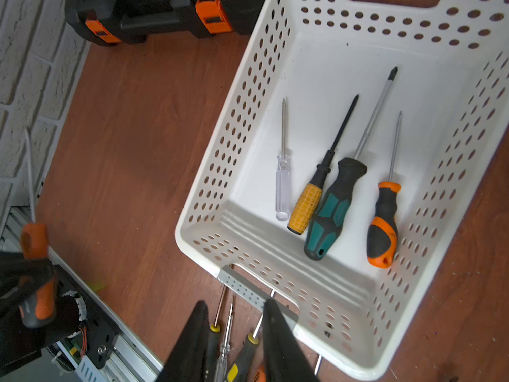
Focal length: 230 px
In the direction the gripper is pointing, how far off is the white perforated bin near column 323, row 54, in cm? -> 25.6 cm.
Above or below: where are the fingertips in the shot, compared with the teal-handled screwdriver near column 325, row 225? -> Below.
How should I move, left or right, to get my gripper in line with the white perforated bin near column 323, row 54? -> Right.
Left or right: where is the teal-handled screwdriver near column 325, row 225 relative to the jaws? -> Right.
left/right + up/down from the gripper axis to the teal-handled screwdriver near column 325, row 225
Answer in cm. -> Right 9.5 cm; down 5.4 cm.
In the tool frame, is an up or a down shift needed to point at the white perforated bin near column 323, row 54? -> Up.
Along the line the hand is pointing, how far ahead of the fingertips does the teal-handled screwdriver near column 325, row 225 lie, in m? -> 0.128 m.
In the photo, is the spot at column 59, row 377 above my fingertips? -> No.
